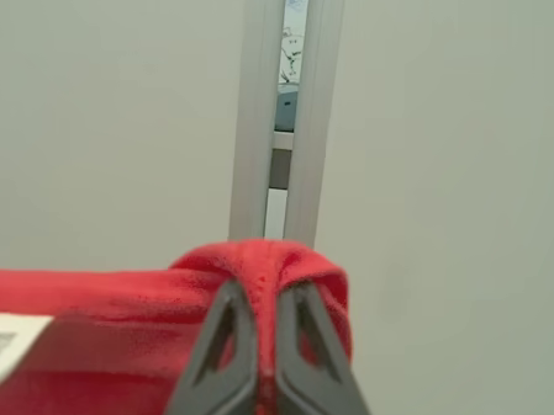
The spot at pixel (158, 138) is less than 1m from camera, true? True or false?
True.
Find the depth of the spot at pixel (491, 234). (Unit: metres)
0.597
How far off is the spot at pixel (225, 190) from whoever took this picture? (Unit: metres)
0.619
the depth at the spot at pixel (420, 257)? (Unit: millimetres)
605
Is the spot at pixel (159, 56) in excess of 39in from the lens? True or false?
False.
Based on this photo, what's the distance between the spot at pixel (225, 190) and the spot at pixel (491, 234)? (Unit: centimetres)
26.4
